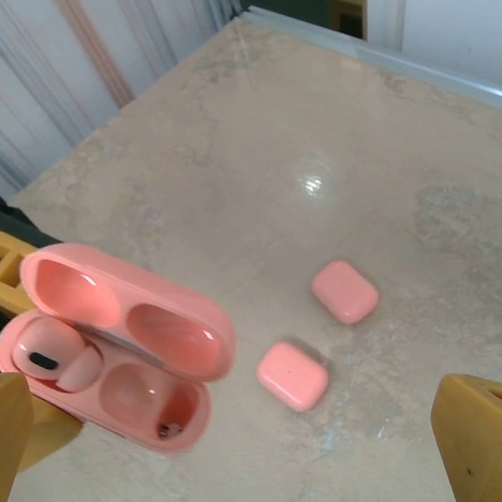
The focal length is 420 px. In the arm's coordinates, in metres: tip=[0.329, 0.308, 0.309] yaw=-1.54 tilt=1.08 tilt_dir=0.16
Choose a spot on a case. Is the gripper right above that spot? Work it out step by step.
Case: pixel (107, 379)
Where the gripper would land: (323, 492)
Gap right in the picture ~ -0.035 m
Gap up in the picture ~ 0.007 m
Picture right, in the arm's axes = (cos(yaw), sin(yaw)) = (cos(-1.54), sin(-1.54)) = (0.031, -1.000)
Picture up, in the arm's axes = (-sin(yaw), cos(yaw)) = (1.000, 0.031)
Move = gap right * picture right + gap up * picture up = -0.035 * (0.031, -1.000) + 0.007 * (1.000, 0.031) = (0.006, 0.035) m
New position = tip + move = (0.329, 0.308) + (0.006, 0.035) = (0.335, 0.343) m
Length of the move = sqrt(0.006**2 + 0.035**2) = 0.036 m
Lined up (within 0.02 m)? 0.036 >= 0.02, so no
